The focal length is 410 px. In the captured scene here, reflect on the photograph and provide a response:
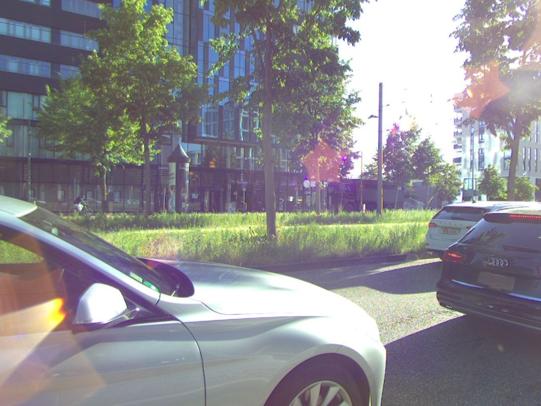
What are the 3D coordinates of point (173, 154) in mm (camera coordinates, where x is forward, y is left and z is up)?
(28958, 6924, 3327)

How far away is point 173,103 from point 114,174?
2649 centimetres

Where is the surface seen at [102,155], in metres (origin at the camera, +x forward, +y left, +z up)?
(26.18, 10.91, 2.97)

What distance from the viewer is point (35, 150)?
38392 mm

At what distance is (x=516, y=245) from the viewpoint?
13.7ft

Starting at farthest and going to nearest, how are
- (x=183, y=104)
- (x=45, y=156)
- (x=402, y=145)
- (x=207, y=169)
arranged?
(x=207, y=169) > (x=402, y=145) > (x=45, y=156) > (x=183, y=104)

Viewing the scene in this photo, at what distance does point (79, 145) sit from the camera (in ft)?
82.7

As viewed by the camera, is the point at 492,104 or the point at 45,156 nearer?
the point at 492,104

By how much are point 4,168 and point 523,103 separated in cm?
4034

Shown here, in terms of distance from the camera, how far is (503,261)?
4142 millimetres

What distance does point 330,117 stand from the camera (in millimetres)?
23245

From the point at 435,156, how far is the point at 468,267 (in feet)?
85.6

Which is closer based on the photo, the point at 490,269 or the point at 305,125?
the point at 490,269

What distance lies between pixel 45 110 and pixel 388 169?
113 feet

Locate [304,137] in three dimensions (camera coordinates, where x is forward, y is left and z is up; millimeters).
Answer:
(23497, -1960, 3656)

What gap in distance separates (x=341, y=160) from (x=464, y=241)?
34039mm

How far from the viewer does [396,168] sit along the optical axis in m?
44.6

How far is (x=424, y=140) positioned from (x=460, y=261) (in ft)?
84.9

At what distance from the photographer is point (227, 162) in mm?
49189

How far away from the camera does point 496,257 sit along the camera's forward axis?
14.0ft

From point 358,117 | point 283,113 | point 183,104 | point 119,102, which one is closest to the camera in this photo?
point 119,102

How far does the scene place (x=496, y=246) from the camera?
4378mm

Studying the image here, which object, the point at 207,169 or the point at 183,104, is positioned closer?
the point at 183,104
